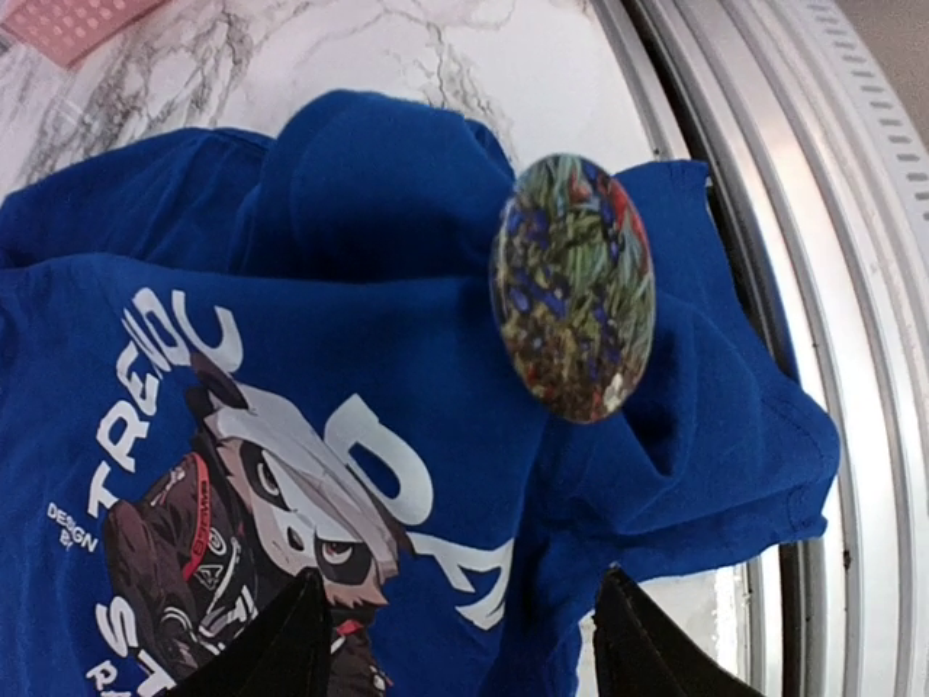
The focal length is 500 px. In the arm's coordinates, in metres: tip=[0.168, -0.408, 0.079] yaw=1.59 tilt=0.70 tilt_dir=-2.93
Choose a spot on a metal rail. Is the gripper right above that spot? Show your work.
Metal rail: pixel (812, 219)
Spot straight below the gripper: (494, 548)
Gap right in the picture ≈ 0.138 m
Gap up in the picture ≈ 0.120 m
Picture right, in the arm's axes = (cos(yaw), sin(yaw)) = (cos(1.59), sin(1.59)) = (-0.019, 1.000)
Picture up, in the arm's axes = (-sin(yaw), cos(yaw)) = (-1.000, -0.019)
Move = gap right × picture right + gap up × picture up = 0.138 × (-0.019, 1.000) + 0.120 × (-1.000, -0.019) = (-0.123, 0.136) m
Target = tip + move = (0.168, -0.408) + (-0.123, 0.136) = (0.045, -0.272) m
Distance to move = √((-0.123)² + 0.136²) = 0.183 m
Lined up (within 0.02 m)? 0.183 ≥ 0.02, so no
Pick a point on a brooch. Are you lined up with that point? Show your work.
Brooch: pixel (572, 288)
Spot straight below the gripper: (494, 548)
Gap right in the picture ≈ 0.022 m
Gap up in the picture ≈ 0.054 m
Picture right, in the arm's axes = (cos(yaw), sin(yaw)) = (cos(1.59), sin(1.59)) = (-0.019, 1.000)
Picture up, in the arm's axes = (-sin(yaw), cos(yaw)) = (-1.000, -0.019)
Move = gap right × picture right + gap up × picture up = 0.022 × (-0.019, 1.000) + 0.054 × (-1.000, -0.019) = (-0.054, 0.021) m
Target = tip + move = (0.168, -0.408) + (-0.054, 0.021) = (0.114, -0.387) m
Distance to move = √((-0.054)² + 0.021²) = 0.058 m
Lined up (within 0.02 m)? 0.058 ≥ 0.02, so no
